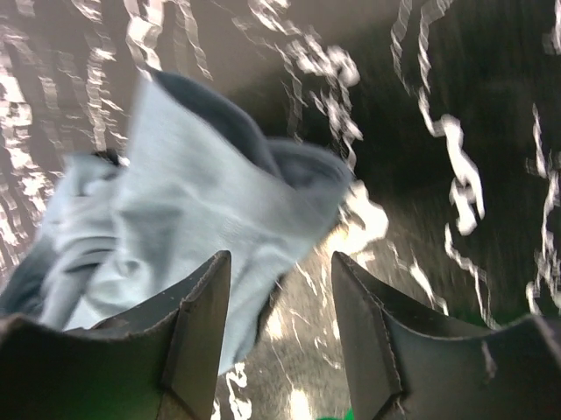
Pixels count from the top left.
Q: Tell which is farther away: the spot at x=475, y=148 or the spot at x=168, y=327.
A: The spot at x=475, y=148
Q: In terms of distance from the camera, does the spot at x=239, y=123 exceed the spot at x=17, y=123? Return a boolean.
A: False
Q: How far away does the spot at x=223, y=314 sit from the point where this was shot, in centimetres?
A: 13.2 cm
